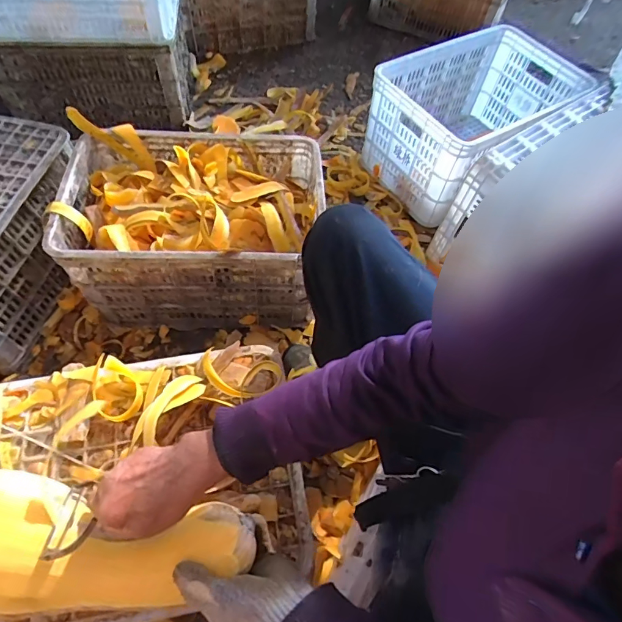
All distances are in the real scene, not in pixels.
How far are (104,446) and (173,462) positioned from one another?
0.826ft

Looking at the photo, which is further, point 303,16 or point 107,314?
point 303,16

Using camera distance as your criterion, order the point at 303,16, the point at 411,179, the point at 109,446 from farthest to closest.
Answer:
the point at 303,16
the point at 411,179
the point at 109,446

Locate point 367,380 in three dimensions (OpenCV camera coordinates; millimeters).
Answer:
(51, 63, 390)

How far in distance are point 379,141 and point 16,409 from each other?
3.542ft

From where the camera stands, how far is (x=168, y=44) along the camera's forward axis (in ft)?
3.723

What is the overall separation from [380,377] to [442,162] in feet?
2.773

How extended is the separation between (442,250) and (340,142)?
56.5 cm

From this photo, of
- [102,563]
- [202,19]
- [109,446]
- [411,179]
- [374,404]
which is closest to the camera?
[374,404]

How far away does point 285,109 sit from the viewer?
1.421 metres

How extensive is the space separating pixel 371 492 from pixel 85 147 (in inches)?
37.14

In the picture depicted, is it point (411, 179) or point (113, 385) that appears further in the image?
point (411, 179)

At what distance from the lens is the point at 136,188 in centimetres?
93.8

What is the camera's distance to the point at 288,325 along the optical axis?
103.3 centimetres

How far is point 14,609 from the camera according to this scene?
441 millimetres

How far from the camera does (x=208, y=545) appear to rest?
463 millimetres

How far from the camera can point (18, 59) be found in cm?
112.3

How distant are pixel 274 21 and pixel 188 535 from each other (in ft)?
5.649

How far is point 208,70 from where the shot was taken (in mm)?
1524

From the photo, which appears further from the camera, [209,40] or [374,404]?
[209,40]

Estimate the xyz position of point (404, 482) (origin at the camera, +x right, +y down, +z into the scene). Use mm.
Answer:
(108, 198, 494)

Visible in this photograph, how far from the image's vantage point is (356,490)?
0.849m

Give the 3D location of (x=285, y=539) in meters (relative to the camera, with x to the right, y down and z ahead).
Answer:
(-0.034, 0.305, 0.571)
